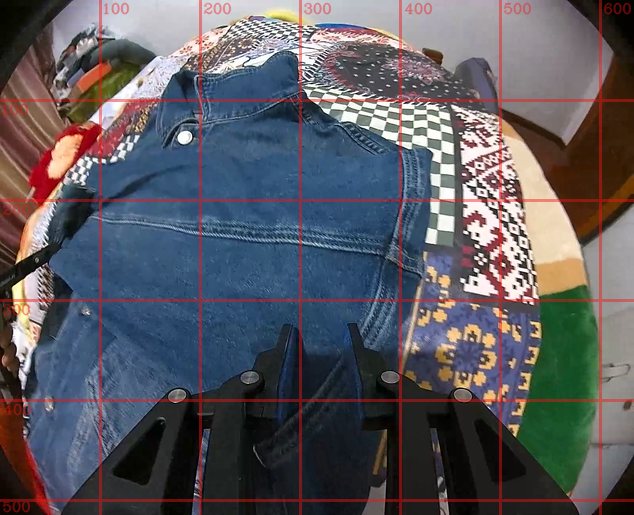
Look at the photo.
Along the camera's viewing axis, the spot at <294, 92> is 19.5 cm out.
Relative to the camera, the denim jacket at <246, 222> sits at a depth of 15.8 cm.
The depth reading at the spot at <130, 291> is 13.9 cm.
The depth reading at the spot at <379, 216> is 14.5 cm.
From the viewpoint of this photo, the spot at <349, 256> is 13.7 cm away.
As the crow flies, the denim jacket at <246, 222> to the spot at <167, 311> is 8.0 cm.
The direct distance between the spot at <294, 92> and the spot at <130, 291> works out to 22.9 cm.
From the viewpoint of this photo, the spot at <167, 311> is 13.2 cm away.
